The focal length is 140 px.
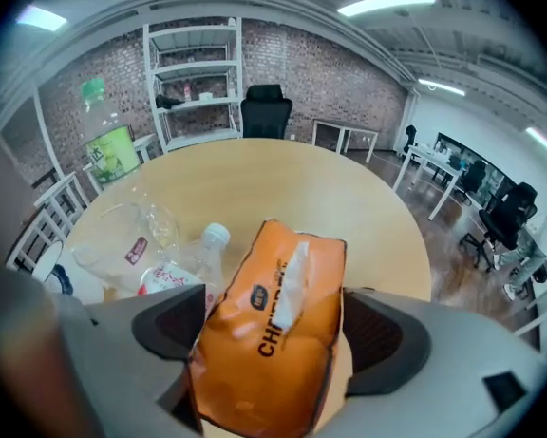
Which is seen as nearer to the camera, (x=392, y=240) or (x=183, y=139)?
(x=392, y=240)

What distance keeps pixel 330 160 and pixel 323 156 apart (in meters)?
0.04

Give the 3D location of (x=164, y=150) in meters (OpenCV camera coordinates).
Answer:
(-1.243, -0.782, 1.307)

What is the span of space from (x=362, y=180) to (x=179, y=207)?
1.592 ft

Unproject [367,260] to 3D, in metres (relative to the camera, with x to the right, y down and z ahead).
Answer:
(0.139, 0.062, 0.184)

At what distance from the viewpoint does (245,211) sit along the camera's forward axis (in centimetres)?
26.2

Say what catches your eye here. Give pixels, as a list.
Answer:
- orange tissue pack [276,325]

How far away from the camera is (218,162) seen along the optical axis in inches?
17.94

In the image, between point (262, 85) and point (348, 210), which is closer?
point (348, 210)

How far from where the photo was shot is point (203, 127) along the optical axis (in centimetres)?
185.8

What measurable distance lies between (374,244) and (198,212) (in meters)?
0.32

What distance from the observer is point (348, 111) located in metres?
2.60

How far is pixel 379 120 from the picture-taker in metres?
3.06

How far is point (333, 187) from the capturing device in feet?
1.10

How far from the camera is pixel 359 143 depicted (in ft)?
11.05

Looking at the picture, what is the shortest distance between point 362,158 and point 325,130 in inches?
44.36

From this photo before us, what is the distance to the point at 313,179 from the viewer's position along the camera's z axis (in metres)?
0.37

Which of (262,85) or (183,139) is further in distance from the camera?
(183,139)
